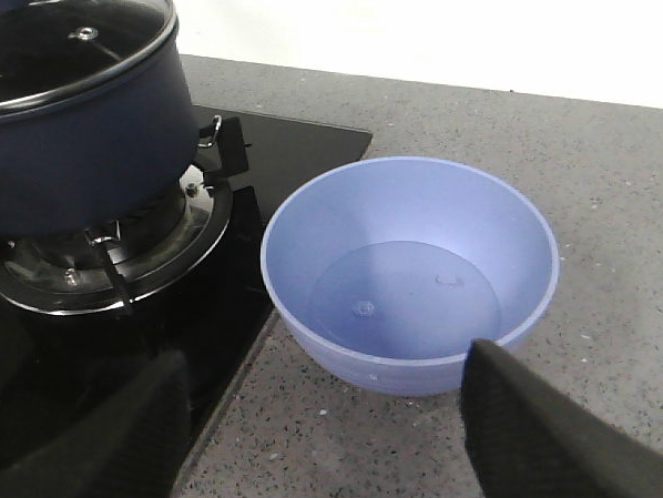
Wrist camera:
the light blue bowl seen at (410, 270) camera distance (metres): 0.34
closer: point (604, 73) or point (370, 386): point (370, 386)
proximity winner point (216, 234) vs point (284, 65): point (216, 234)
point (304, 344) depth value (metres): 0.26
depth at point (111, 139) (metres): 0.29
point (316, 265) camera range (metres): 0.33
